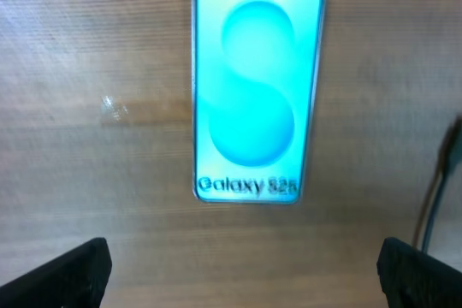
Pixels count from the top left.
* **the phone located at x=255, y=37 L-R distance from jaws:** 0.005 m right
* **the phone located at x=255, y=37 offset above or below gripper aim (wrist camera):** 0.063 m up
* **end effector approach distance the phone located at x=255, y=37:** 0.096 m
